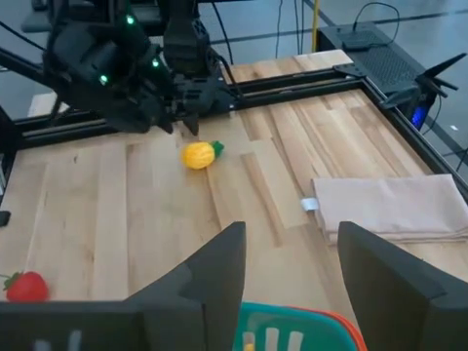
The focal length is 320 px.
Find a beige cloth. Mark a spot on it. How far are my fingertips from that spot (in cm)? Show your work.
Where the fingertips would meet: at (297, 231), depth ~ 10.9 cm
Beige cloth: at (412, 210), depth ~ 49.4 cm
Forward = object depth - fingertip depth = 49.4 - 10.9 = 38.5 cm
Right of the fingertips ~ 21.9 cm
Down from the fingertips ~ 3.3 cm
Straight-line distance = sqrt(forward**2 + right**2 + down**2) = sqrt(38.5**2 + 21.9**2 + 3.3**2) = 44.4 cm
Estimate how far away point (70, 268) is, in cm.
43.7
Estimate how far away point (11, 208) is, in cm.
50.6
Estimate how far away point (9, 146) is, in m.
0.581
